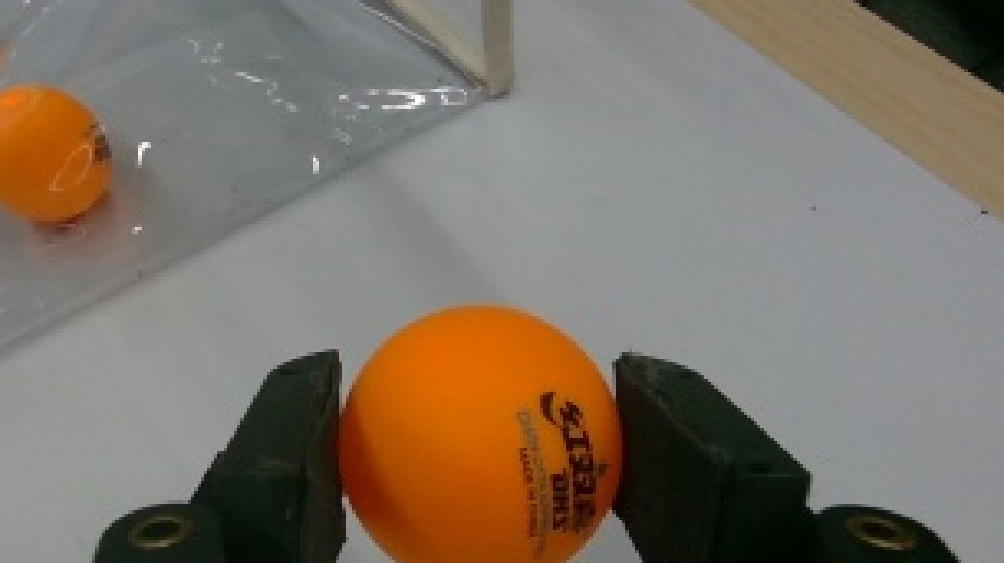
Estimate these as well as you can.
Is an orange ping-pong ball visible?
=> yes
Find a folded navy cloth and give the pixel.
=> no folded navy cloth in this image
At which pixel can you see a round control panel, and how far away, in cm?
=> no round control panel in this image
